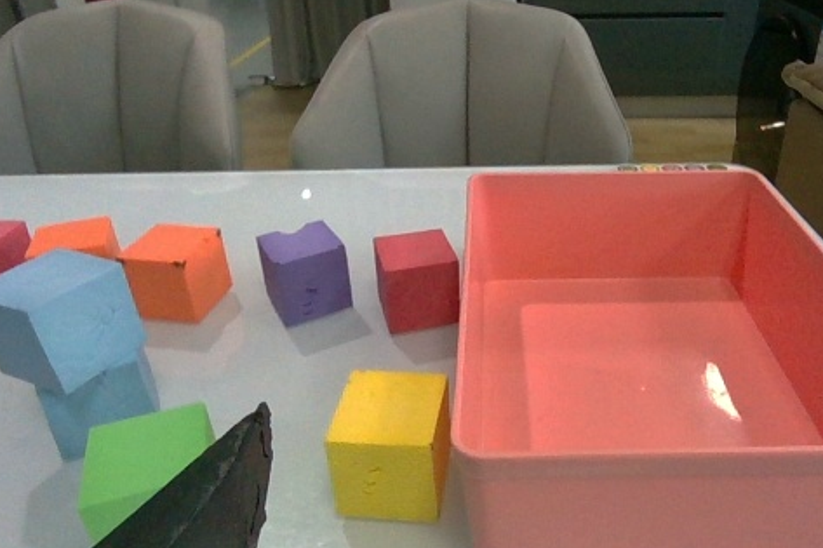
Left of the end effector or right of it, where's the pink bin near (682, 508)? right
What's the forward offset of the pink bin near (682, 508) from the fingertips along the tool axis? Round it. about 15 centimetres
